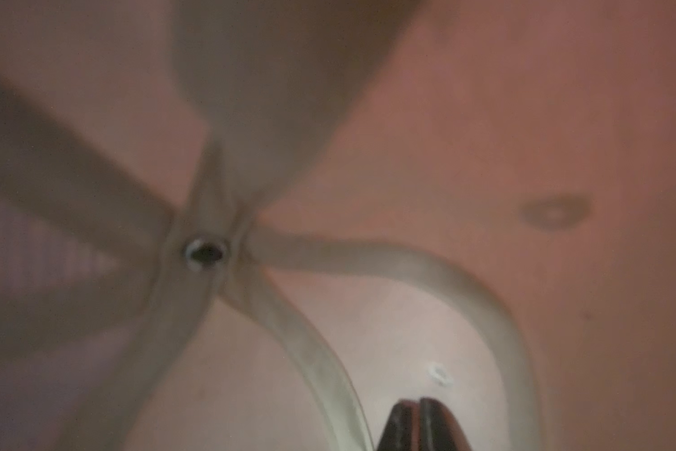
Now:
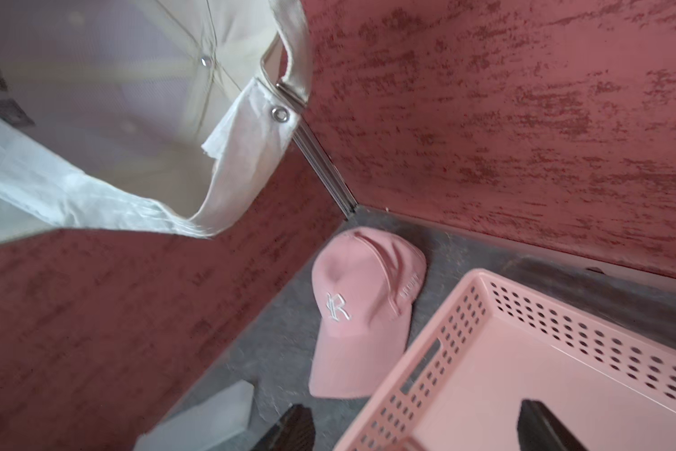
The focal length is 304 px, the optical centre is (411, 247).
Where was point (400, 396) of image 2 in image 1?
out of view
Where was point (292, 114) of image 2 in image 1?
moved
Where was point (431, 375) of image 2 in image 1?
out of view
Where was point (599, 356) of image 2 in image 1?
out of view
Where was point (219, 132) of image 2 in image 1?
moved
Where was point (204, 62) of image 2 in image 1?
moved
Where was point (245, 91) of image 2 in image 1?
moved
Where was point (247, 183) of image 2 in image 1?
moved
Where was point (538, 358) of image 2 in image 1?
out of view
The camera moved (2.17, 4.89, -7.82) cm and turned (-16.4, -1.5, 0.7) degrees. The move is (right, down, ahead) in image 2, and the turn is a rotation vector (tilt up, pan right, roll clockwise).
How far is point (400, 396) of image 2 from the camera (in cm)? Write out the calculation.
In image 1: out of view, so can't triangulate
Estimated depth ≈ 33.4 cm
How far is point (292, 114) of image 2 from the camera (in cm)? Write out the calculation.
In image 1: it moved, so can't triangulate
Estimated depth ≈ 16.0 cm
